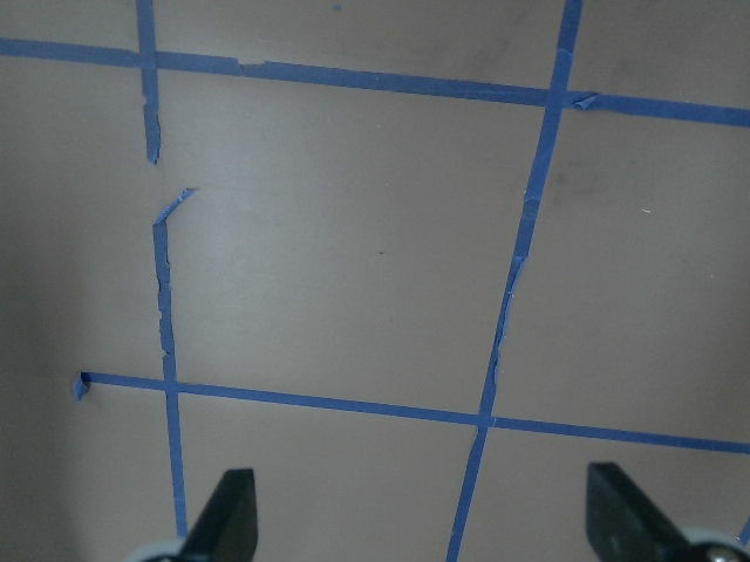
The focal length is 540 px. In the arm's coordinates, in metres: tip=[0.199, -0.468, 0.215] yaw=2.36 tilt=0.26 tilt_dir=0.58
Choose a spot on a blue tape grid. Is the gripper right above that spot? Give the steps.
Blue tape grid: pixel (149, 59)
Where the gripper would land: (414, 254)
Offset right in the image ≈ -0.157 m
Offset up in the image ≈ 0.126 m
Image right, in the arm's axes = (cos(yaw), sin(yaw)) = (cos(2.36), sin(2.36)) = (-0.710, 0.704)
Image up, in the arm's axes = (-sin(yaw), cos(yaw)) = (-0.704, -0.710)
Move = offset right * image right + offset up * image up = -0.157 * (-0.710, 0.704) + 0.126 * (-0.704, -0.710) = (0.023, -0.200) m
New position = tip + move = (0.199, -0.468) + (0.023, -0.200) = (0.222, -0.668) m
Distance to move = sqrt(0.023^2 + (-0.200)^2) = 0.201 m
Lined up (within 0.02 m)? 0.201 >= 0.02, so no
